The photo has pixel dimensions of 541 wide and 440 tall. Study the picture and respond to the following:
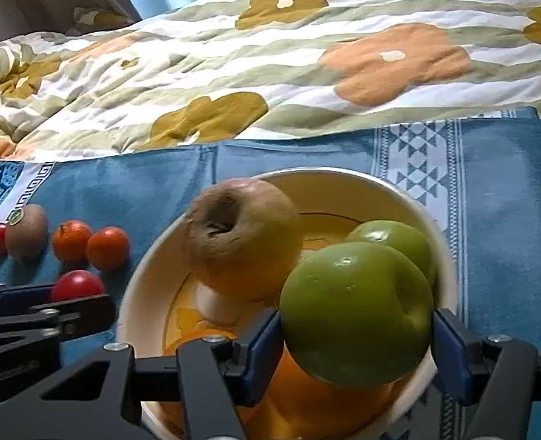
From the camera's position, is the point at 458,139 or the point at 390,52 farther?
the point at 390,52

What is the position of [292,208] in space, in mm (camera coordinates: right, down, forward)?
(13, -6, 260)

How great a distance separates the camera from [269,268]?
25.0cm

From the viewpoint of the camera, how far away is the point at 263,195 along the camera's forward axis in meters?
0.258

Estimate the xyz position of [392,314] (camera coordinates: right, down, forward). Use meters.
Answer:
(0.033, 0.026, 0.120)

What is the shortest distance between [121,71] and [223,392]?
1.206m

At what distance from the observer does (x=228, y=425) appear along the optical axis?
6.7 cm

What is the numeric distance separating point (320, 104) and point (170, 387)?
0.717m

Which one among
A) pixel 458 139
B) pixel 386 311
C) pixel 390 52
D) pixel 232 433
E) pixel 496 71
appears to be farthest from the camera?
pixel 390 52

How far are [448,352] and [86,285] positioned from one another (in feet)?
0.612

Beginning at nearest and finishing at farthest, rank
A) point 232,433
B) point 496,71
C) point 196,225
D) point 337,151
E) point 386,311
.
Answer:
point 232,433
point 386,311
point 196,225
point 337,151
point 496,71

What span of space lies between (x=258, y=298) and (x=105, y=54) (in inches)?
46.44

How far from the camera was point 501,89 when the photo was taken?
647mm

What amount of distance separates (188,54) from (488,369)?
1150mm

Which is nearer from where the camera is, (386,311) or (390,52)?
(386,311)

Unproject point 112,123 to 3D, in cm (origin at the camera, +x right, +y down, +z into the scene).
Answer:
(-37.4, -21.7, 99.5)

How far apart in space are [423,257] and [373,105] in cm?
56.4

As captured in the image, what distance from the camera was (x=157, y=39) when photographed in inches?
48.09

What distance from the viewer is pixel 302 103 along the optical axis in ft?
2.552

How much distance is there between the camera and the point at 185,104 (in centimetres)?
92.6

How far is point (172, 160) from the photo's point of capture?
0.434m

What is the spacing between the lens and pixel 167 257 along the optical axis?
30.7 cm

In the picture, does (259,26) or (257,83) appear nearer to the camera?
(257,83)
